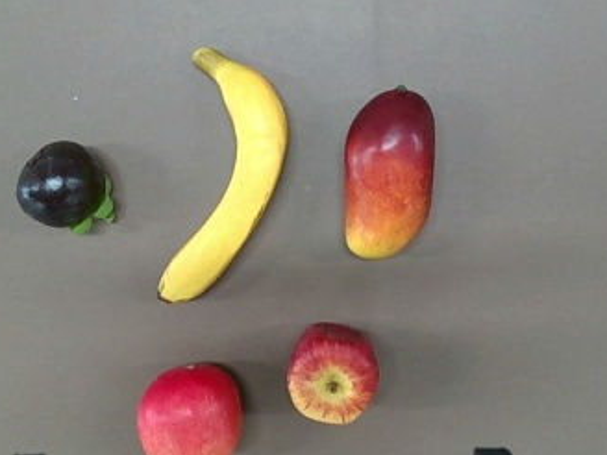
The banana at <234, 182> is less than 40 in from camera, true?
Yes

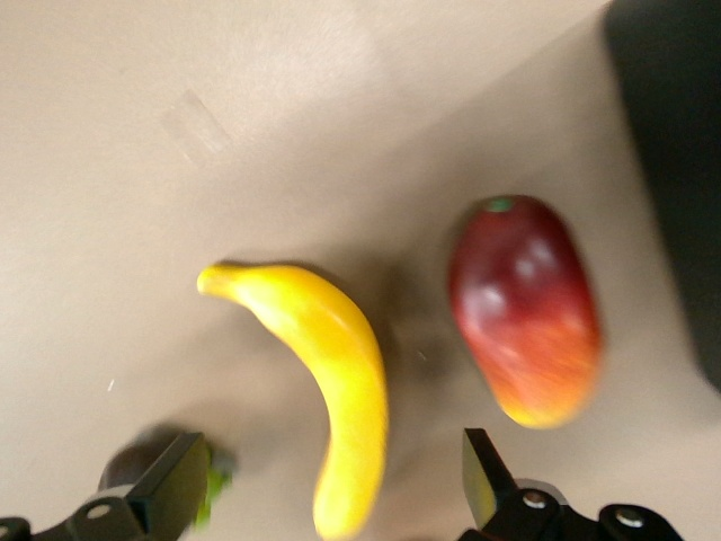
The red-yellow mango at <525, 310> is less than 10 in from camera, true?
Yes

